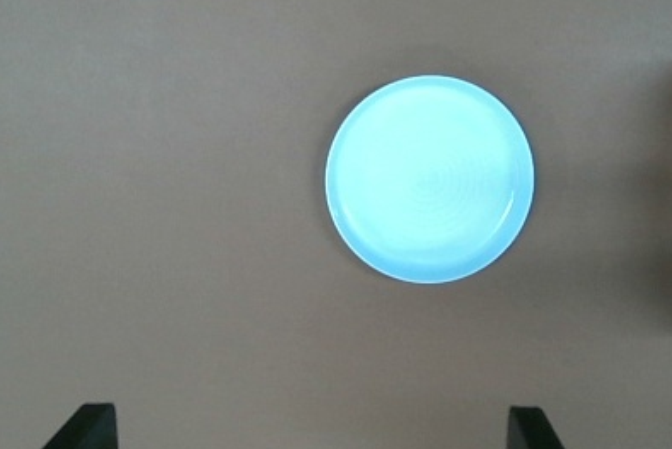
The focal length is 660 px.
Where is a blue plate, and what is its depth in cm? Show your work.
Location: (428, 169)
Endpoints: (326, 179), (534, 179)
Apparent size = 534 − 326 = 208 px
Actual size ≈ 18.6 cm
Distance = focal length × actual size ÷ apparent size = 660 × 18.6 ÷ 208 = 59.0 cm
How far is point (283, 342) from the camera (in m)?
0.63
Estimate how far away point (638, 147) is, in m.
0.61
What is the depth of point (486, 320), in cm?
62.5
